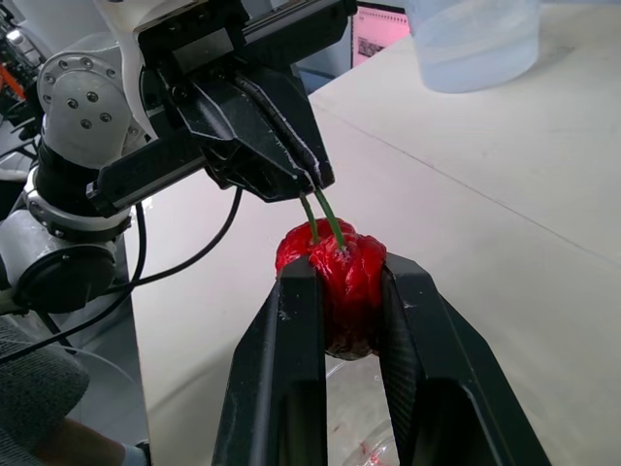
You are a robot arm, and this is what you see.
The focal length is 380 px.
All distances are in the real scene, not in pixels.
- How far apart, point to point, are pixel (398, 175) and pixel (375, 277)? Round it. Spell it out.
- Thirty-nine centimetres.
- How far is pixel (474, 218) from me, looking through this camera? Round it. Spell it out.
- Thirty-six centimetres.
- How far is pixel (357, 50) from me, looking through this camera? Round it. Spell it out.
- One hundred three centimetres.
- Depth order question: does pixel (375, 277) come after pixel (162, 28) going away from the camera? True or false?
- False.
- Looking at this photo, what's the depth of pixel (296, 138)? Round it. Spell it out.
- Eight centimetres.
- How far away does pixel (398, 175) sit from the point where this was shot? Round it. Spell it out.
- Forty-five centimetres.
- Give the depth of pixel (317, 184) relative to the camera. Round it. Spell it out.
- Eight centimetres.
